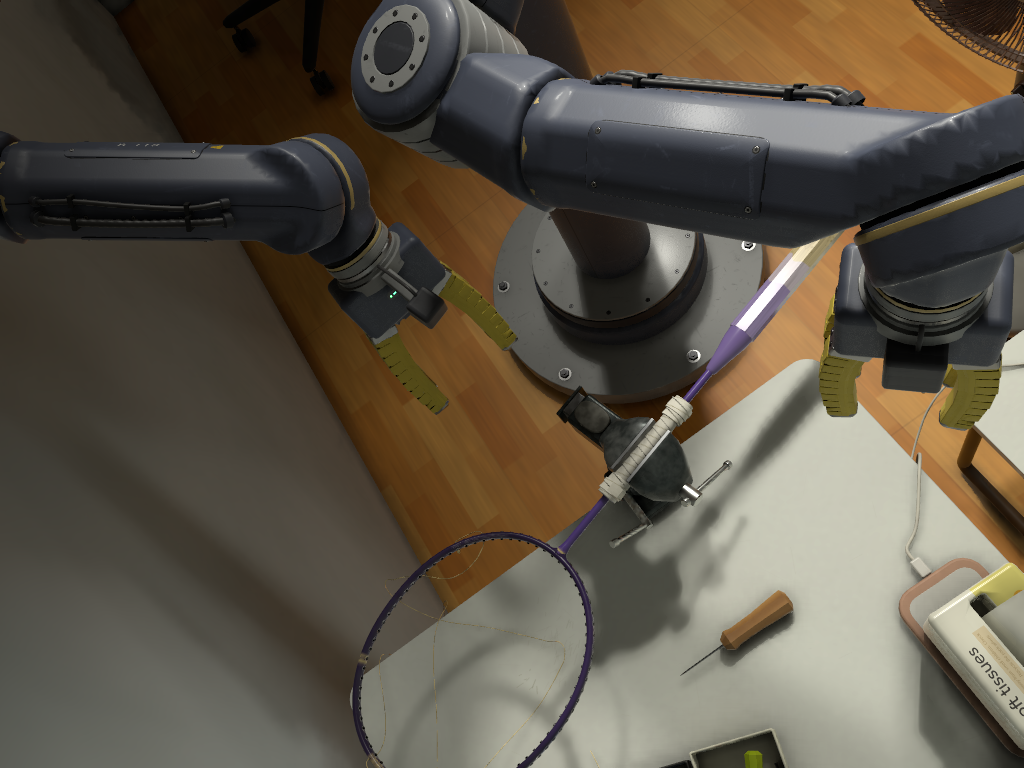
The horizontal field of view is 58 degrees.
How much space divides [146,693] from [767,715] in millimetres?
544

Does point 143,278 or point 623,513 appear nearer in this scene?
point 623,513

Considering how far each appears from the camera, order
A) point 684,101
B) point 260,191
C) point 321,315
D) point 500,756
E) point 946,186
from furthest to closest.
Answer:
point 321,315 → point 500,756 → point 260,191 → point 684,101 → point 946,186

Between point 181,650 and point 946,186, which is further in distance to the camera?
point 181,650

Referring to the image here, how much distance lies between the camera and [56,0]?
7.117 ft

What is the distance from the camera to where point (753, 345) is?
5.602ft

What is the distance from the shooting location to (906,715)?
801mm

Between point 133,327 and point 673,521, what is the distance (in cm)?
78.8

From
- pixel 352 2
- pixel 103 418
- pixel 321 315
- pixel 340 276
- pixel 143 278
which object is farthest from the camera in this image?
pixel 352 2

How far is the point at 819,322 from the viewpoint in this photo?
1683mm

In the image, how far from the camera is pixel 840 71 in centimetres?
185.9

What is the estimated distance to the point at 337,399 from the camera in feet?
6.437

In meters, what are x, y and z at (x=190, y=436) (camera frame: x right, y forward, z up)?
(-0.416, 1.185, -0.068)

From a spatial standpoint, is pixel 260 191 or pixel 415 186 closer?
pixel 260 191

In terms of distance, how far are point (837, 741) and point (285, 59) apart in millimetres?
2162

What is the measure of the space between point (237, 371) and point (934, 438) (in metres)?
1.180

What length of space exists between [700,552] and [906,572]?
0.617ft

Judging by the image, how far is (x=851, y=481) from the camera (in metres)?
0.887

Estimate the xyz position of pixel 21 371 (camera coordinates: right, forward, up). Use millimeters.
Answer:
(-491, 917, 13)

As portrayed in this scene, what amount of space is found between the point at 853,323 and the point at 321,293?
5.549 ft

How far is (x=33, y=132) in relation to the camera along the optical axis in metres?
1.416

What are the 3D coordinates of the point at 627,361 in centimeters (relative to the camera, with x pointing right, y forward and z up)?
(21.8, 172.7, 4.2)

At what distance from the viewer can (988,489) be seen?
1.472 metres
